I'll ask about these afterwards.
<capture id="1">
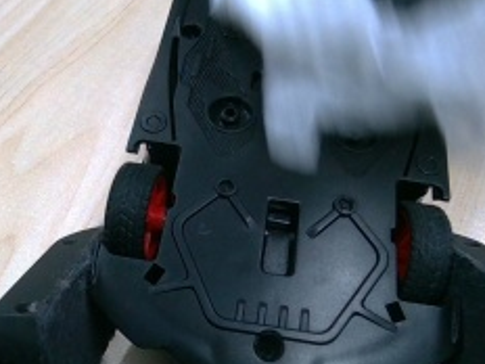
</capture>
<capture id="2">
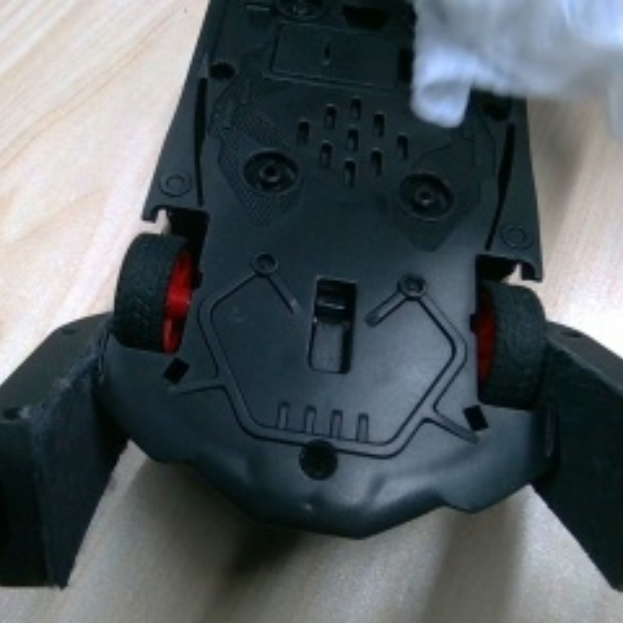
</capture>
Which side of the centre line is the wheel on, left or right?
Left

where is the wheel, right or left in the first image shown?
Left

